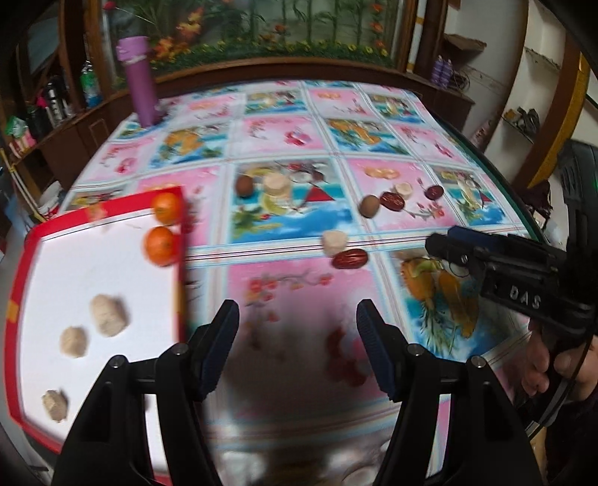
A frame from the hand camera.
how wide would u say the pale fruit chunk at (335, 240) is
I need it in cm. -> 2.1
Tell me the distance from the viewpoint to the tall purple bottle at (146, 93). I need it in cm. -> 31.3
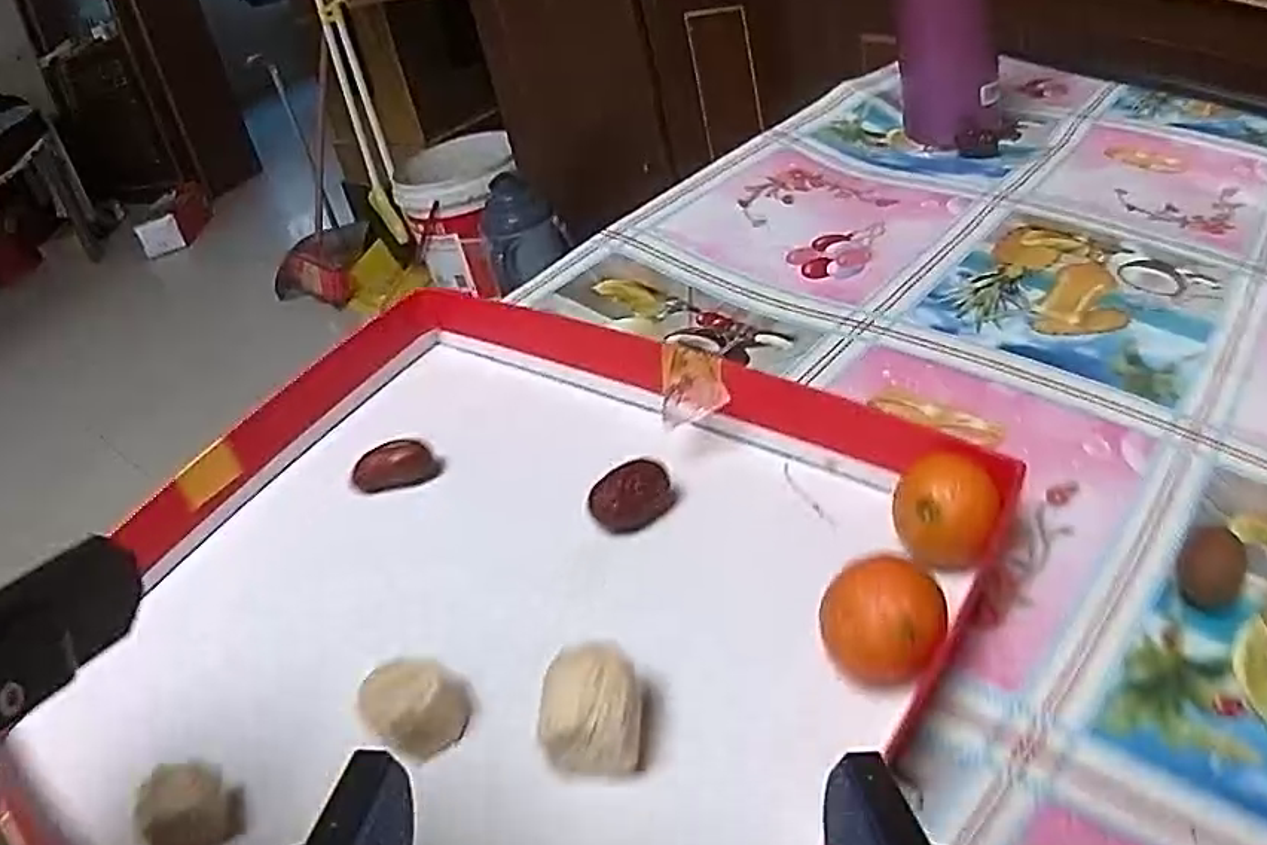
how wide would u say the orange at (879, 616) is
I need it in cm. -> 3.2
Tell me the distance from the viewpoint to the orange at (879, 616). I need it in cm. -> 21.7
